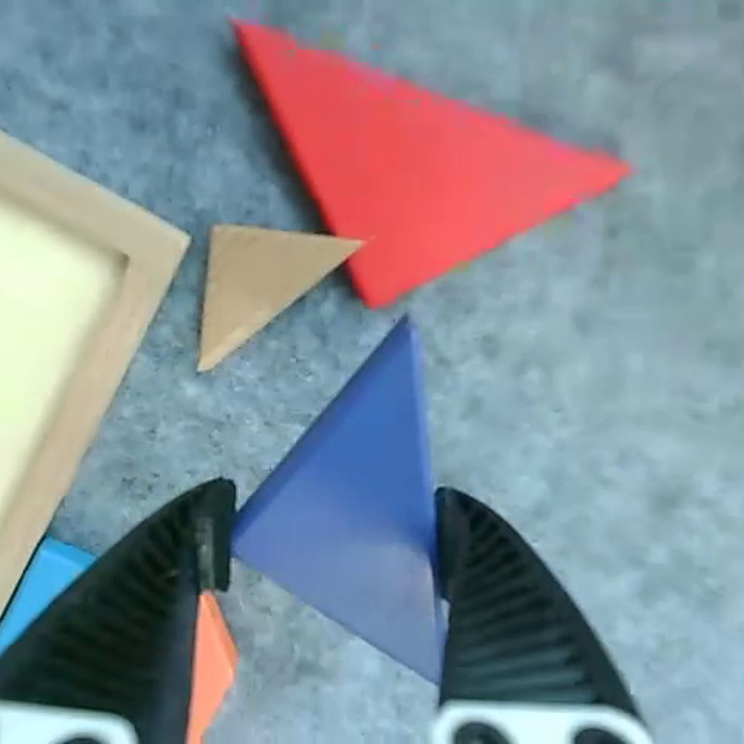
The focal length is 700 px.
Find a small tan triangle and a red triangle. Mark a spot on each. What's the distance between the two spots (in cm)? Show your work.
Small tan triangle: pixel (258, 279), depth: about 15.7 cm
Red triangle: pixel (420, 163), depth: about 15.7 cm
Difference across the image: about 4.5 cm
Depth difference = 15.7 - 15.7 = 0.0 cm
Distance = sqrt(difference across the image^2 + depth difference^2) = sqrt(4.5^2 + 0.0^2) = 4.5 cm
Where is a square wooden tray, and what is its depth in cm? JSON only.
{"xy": [134, 256], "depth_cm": 15.4}
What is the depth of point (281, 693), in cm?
19.4
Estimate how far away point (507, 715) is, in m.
0.076
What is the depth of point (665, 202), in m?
0.168
